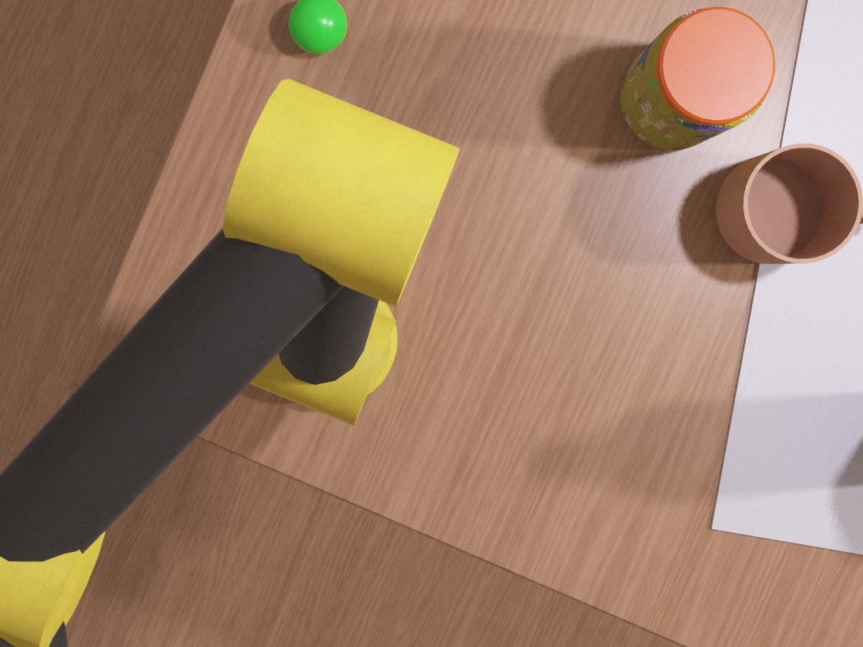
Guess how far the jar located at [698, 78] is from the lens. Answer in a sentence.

Judging by eye, the jar located at [698, 78] is 78.9 centimeters from the camera.

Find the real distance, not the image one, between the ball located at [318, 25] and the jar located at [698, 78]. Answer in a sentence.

The estimated distance from the jar located at [698, 78] to the ball located at [318, 25] is 27.7 centimeters.

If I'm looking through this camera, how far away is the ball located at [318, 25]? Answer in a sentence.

Relative to the camera, the ball located at [318, 25] sits at a depth of 89.2 centimeters.

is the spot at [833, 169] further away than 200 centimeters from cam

No.

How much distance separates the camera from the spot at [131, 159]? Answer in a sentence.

The camera is separated from the spot at [131, 159] by 166.9 centimeters.

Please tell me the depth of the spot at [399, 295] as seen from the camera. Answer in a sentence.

The spot at [399, 295] sits 51.7 centimeters from the camera.

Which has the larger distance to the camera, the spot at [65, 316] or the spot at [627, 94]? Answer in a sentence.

Of the spot at [65, 316] and the spot at [627, 94], the one sitting further away is the spot at [65, 316].

